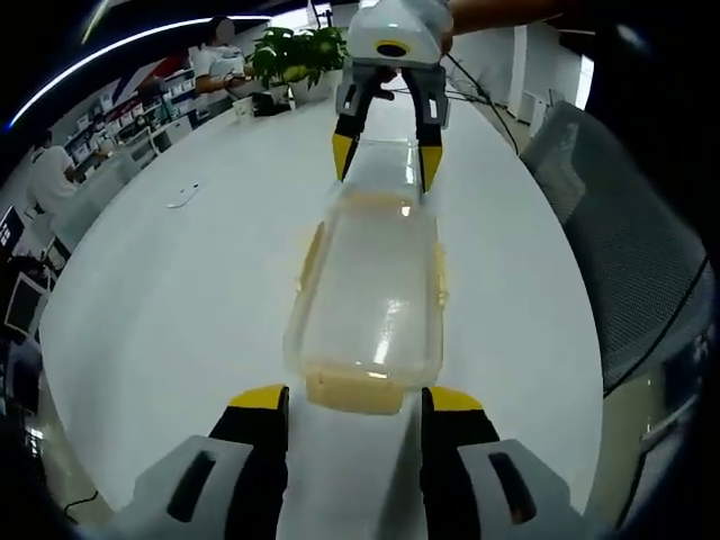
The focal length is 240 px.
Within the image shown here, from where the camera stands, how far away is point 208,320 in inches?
7.11

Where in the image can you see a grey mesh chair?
(613, 214)

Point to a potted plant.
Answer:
(298, 51)

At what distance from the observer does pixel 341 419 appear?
133 mm

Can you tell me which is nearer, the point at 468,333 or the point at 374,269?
the point at 468,333

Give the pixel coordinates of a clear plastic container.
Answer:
[374, 295]

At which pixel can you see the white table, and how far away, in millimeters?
(169, 293), 201 millimeters

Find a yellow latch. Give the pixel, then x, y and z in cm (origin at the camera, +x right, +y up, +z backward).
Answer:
(353, 389), at (-0.2, -6.8, -13.4)

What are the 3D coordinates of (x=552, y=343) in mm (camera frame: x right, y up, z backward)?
(166, -56, -145)

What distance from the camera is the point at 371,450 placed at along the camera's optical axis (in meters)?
0.120

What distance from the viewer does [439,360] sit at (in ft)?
0.497

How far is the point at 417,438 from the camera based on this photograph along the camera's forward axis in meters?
0.122

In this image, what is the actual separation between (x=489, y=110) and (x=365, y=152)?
4698 millimetres

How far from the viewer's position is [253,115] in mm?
619

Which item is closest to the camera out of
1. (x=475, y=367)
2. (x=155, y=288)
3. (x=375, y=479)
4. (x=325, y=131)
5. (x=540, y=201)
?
(x=375, y=479)

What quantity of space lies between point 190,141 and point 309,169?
70.9 centimetres

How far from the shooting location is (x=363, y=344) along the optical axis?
16.3cm

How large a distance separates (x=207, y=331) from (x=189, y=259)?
0.109 m

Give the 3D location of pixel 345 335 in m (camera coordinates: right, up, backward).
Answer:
(-0.008, -0.041, -0.168)

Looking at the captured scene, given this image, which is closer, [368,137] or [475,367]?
[475,367]

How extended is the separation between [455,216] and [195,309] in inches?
11.08

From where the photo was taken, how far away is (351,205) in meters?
0.254
